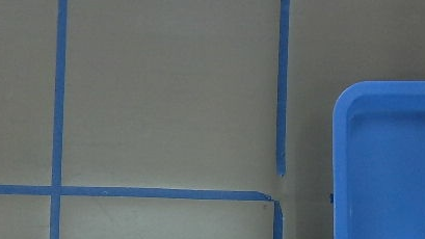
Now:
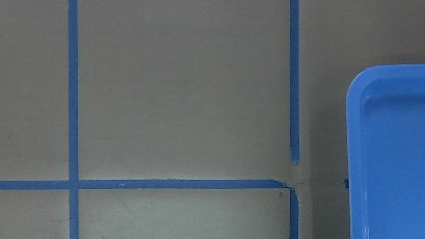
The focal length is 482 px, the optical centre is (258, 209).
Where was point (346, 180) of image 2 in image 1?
[331, 195]
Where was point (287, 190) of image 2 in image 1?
[271, 203]
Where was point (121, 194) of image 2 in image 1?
[103, 202]
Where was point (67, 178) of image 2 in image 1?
[49, 183]
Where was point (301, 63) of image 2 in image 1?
[290, 76]
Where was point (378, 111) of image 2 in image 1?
[366, 127]
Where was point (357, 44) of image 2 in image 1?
[347, 59]
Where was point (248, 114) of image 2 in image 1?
[235, 126]
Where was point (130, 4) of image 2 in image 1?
[120, 12]
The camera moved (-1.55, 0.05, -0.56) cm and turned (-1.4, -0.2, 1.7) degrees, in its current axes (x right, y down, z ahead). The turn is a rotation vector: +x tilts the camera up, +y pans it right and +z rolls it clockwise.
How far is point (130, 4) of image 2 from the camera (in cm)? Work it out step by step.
In image 1: (120, 12)
Lens distortion: small
Corrected for the turn = (120, 12) rotated by (1.4, 0.2, -1.7) degrees = (114, 3)
Parallax in x = 114 - 130 = -16 px
Pixels from centre = 114 - 258 = -144 px
Depth = (focal length * move right - pixels from centre * move ahead) / parallax = (482 * (-1.55) - (-144) * (-0.56)) / (-16) = (-747.1 - 80.64) / (-16) = -827.74 / (-16) = 51.7 cm
